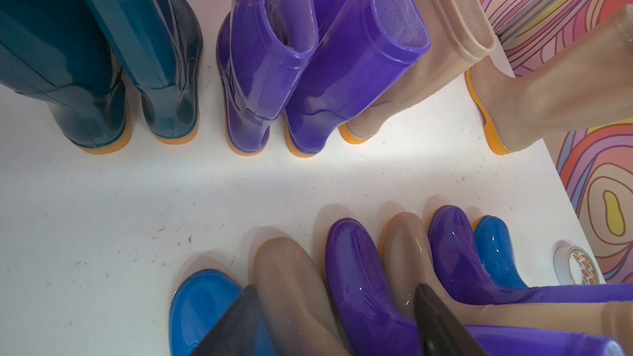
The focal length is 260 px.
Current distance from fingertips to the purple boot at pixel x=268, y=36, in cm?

13.2 cm

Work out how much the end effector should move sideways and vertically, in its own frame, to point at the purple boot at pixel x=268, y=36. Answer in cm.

left by 3.9 cm and up by 7.5 cm

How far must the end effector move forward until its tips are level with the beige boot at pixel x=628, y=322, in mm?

45 mm

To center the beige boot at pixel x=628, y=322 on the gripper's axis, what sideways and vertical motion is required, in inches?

right by 7.7 in and down by 3.4 in

